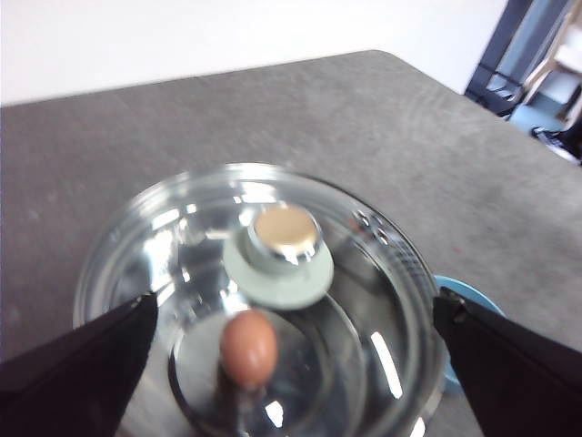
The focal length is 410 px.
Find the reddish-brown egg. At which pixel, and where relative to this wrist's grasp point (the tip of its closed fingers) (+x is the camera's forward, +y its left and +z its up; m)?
[248,346], offset (0.173, 0.036, -0.067)

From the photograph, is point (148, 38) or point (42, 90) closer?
point (42, 90)

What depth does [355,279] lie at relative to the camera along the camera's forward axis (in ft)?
1.206

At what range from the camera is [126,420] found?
21.0 cm

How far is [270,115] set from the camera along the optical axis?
0.719 meters

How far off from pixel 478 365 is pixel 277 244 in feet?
0.471

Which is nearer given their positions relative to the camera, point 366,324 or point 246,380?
point 246,380

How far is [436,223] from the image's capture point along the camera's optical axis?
59.5cm

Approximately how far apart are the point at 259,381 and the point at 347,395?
7.8 centimetres

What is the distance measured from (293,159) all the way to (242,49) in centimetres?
29.5

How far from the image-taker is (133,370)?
0.374 ft

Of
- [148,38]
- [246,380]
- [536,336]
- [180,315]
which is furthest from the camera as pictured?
[148,38]

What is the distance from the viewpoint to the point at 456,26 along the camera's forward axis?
123.7cm

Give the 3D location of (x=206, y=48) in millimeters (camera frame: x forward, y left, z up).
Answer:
(739, 162, 304)

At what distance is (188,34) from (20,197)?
0.386m

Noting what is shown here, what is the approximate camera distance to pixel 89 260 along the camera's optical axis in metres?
0.272

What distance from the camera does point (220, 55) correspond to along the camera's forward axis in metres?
0.768

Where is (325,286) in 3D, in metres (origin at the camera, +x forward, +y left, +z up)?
(0.253, -0.017, -0.041)
